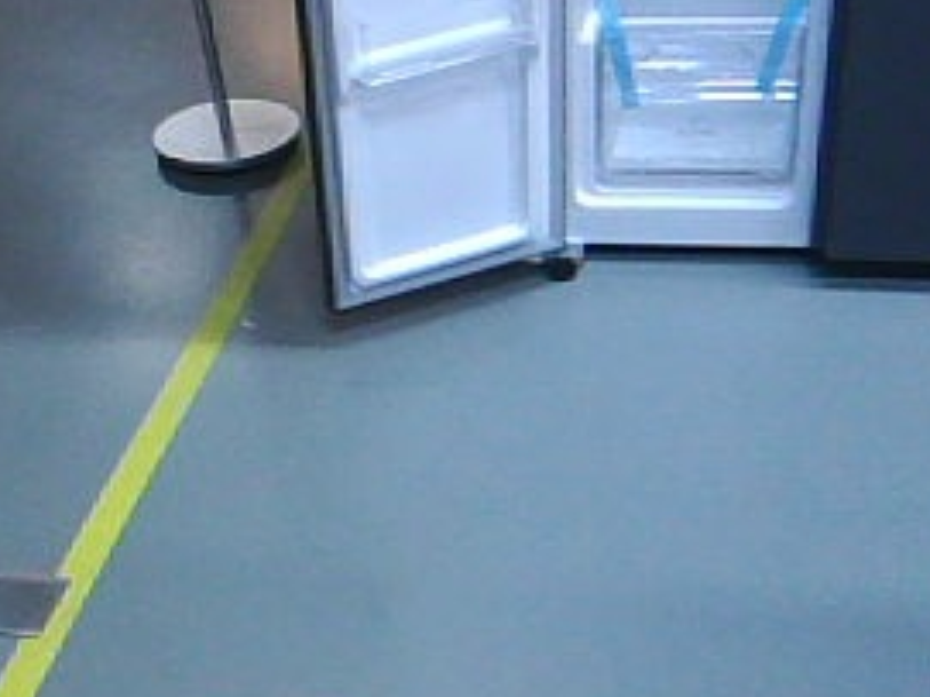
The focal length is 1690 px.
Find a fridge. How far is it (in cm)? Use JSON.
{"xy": [564, 1], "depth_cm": 237.1}
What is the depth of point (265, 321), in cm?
261.7
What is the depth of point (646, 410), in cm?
230.7
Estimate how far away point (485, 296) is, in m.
2.594
